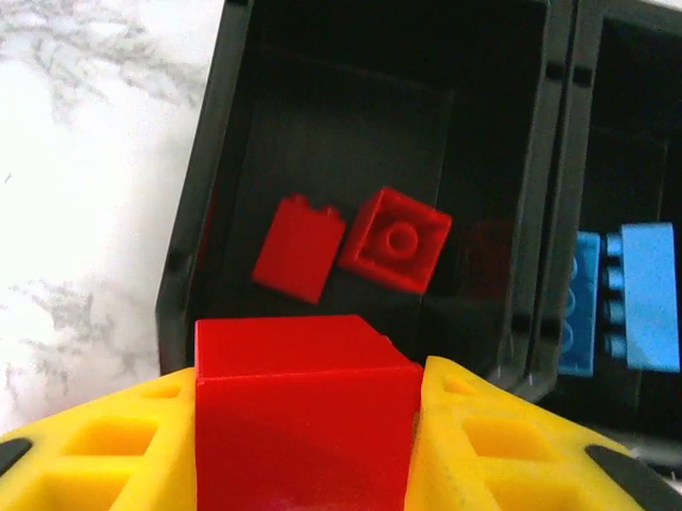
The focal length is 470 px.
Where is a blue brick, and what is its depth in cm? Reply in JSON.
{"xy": [578, 339], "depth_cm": 20.9}
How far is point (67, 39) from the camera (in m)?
0.223
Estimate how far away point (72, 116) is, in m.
0.220
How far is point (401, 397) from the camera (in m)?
0.077
